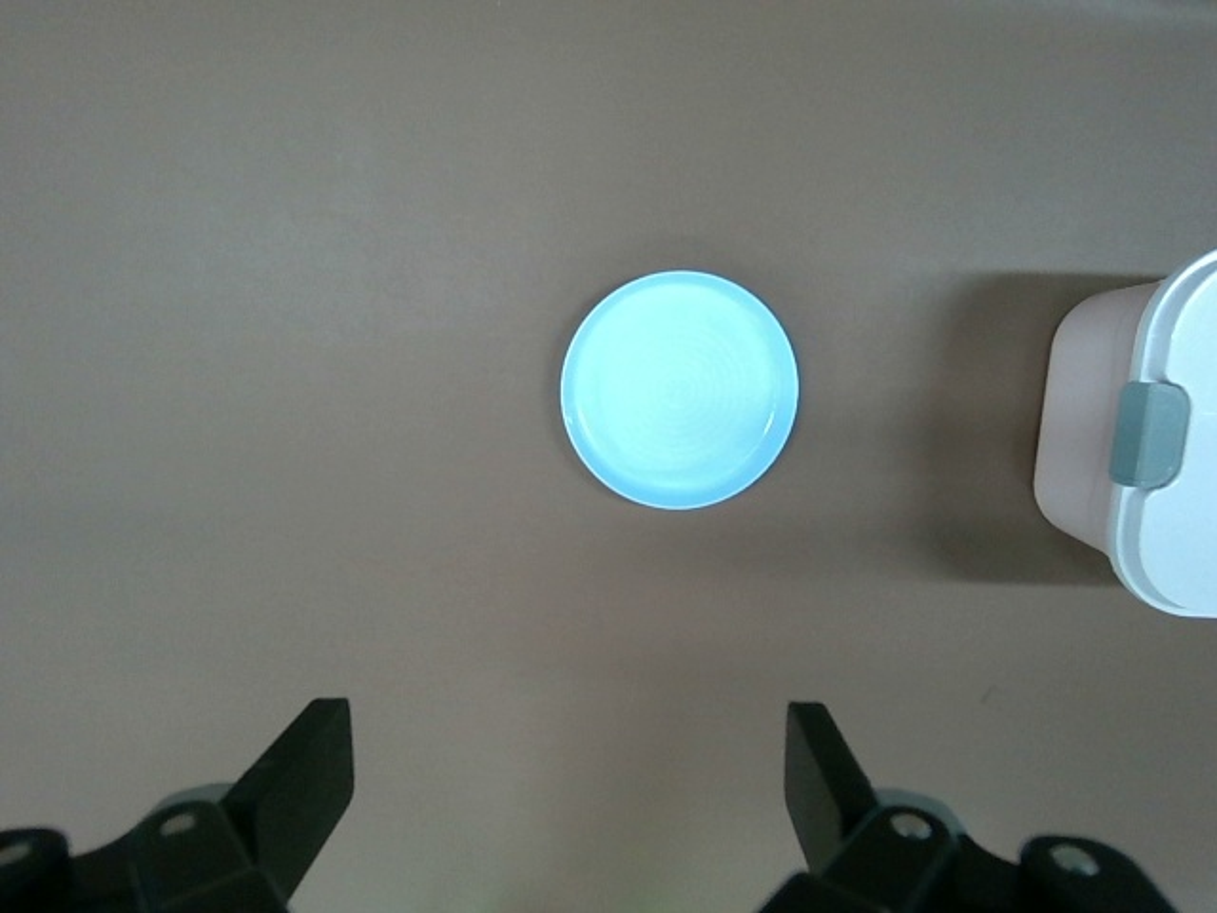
In reality, the light blue plate located at (x=677, y=371) is 18 cm wide.
The light blue plate located at (x=677, y=371) has a depth from the camera of 59 cm.
